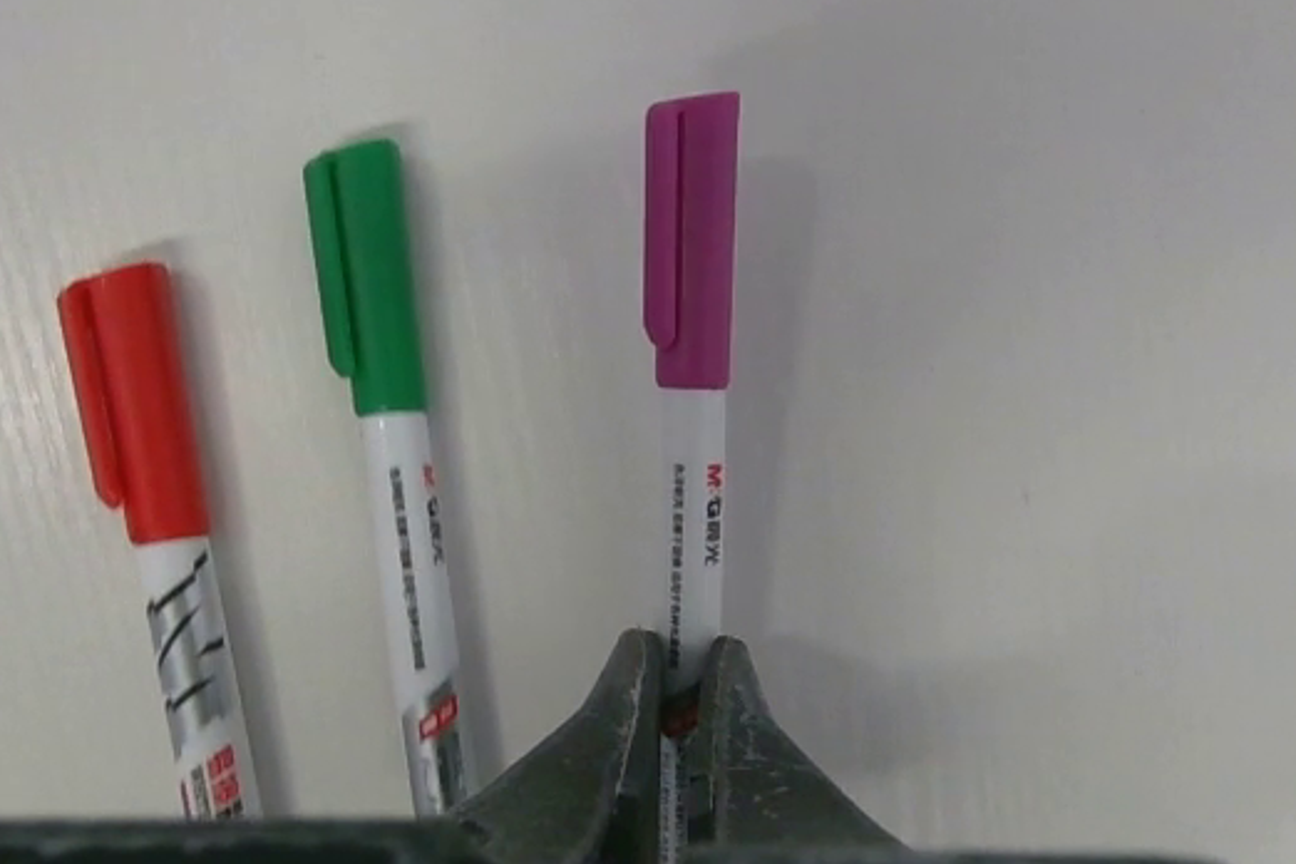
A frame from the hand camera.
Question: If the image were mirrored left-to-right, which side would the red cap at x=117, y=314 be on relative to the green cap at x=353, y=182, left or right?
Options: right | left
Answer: right

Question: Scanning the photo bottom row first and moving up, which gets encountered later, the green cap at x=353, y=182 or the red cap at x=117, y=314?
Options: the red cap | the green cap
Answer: the green cap

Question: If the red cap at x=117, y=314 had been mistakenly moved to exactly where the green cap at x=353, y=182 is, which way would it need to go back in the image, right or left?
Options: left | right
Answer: left

